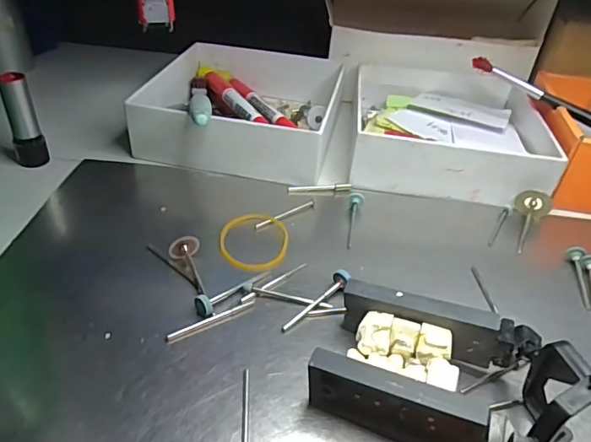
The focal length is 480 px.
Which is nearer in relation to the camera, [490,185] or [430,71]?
[490,185]

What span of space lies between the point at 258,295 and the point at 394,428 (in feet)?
0.296

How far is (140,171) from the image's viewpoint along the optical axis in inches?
13.59

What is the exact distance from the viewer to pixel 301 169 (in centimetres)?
31.2

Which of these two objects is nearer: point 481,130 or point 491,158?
point 491,158

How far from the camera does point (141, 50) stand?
1.645ft

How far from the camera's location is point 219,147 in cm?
31.5

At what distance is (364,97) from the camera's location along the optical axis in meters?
0.422

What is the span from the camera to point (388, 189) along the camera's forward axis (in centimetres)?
32.5

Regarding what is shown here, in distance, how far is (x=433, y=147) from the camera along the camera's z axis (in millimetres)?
303

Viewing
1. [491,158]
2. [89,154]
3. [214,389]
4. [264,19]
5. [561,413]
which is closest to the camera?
[561,413]

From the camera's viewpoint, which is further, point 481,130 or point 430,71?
point 430,71

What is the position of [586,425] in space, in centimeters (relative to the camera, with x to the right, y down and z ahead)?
(11.7, 8.2, 19.5)

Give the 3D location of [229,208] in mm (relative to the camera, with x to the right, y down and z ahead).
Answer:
(-48, -9, 351)

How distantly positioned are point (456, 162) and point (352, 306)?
14.0 centimetres

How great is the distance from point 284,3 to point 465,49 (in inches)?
9.05

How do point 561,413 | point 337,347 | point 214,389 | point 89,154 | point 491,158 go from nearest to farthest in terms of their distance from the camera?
point 561,413 < point 214,389 < point 337,347 < point 491,158 < point 89,154

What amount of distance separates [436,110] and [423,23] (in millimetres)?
142

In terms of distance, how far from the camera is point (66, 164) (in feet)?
1.075

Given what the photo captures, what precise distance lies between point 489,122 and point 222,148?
0.662 feet

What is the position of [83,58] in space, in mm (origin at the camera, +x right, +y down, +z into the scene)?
(-208, -159, 475)

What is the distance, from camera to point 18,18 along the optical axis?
0.420 meters

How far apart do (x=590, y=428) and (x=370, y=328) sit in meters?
0.095
